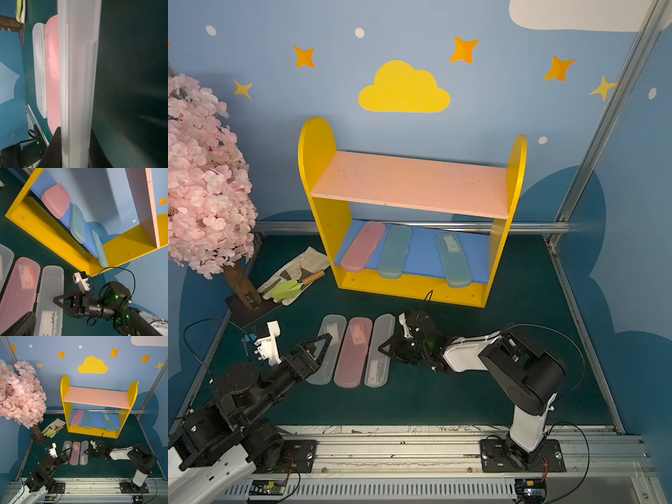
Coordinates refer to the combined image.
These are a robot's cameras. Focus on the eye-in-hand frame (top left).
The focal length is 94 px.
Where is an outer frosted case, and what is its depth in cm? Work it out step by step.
Location: (38, 65)
Endpoints: (38, 22), (40, 113)
Span in the image = sqrt((40 - 38)^2 + (113 - 22)^2) = 91 px
Real span: about 20.4 cm
Depth = focal length * real span / span in the image = 94 * 20.4 / 91 = 21.1 cm
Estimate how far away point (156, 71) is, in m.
0.064
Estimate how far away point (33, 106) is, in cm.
42.2
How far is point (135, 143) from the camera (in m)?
0.081
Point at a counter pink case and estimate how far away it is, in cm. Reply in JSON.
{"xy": [52, 79], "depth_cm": 17.1}
